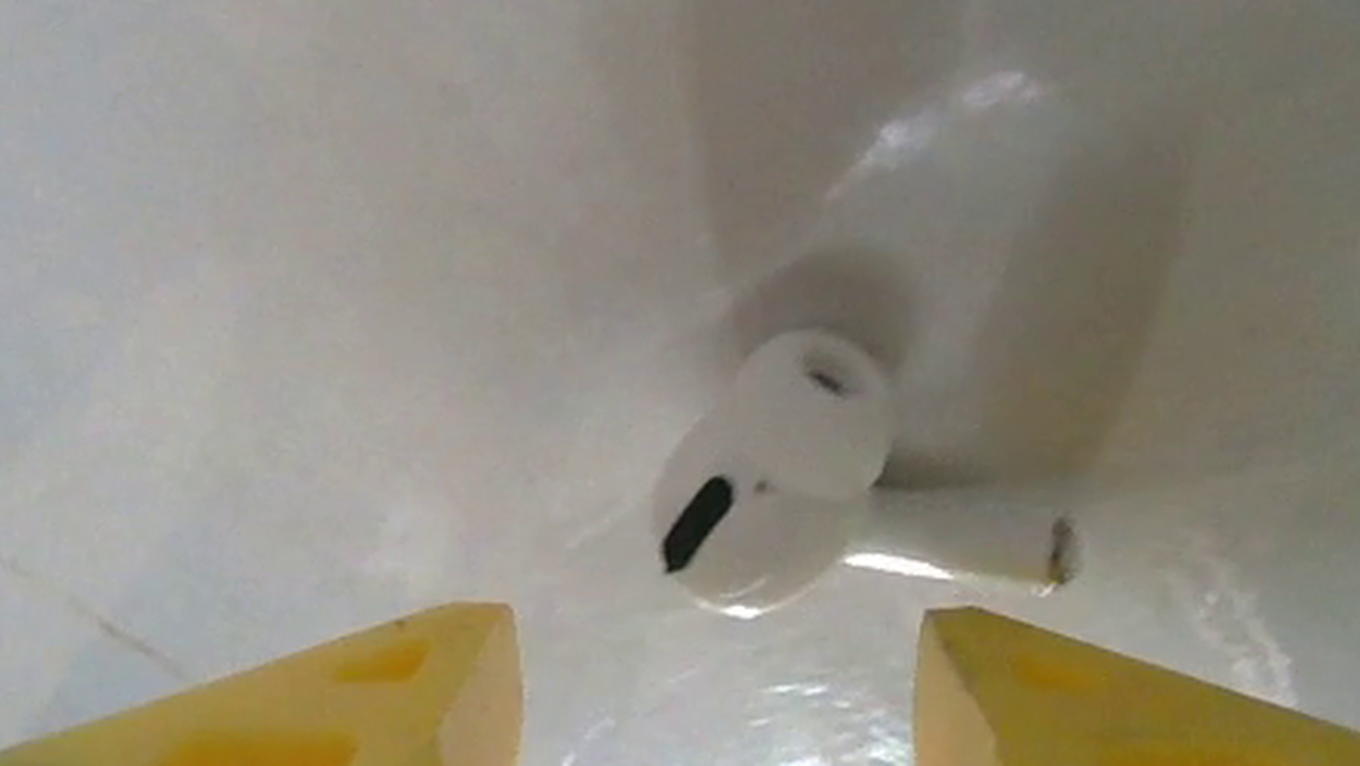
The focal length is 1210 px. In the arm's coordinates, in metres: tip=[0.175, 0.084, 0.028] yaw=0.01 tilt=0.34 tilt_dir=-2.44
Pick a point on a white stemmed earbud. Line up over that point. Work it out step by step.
White stemmed earbud: pixel (786, 481)
Spot straight below the gripper: (727, 635)
Gap right in the picture ≈ 0.003 m
Gap up in the picture ≈ 0.016 m
Picture right, in the arm's axes = (cos(yaw), sin(yaw)) = (cos(0.01), sin(0.01)) = (1.000, 0.010)
Picture up, in the arm's axes = (-sin(yaw), cos(yaw)) = (-0.010, 1.000)
Move = gap right * picture right + gap up * picture up = 0.003 * (1.000, 0.010) + 0.016 * (-0.010, 1.000) = (0.003, 0.016) m
New position = tip + move = (0.175, 0.084) + (0.003, 0.016) = (0.178, 0.100) m
Length of the move = sqrt(0.003^2 + 0.016^2) = 0.016 m
Lined up before moving (within 0.02 m)? 0.016 < 0.02, so yes
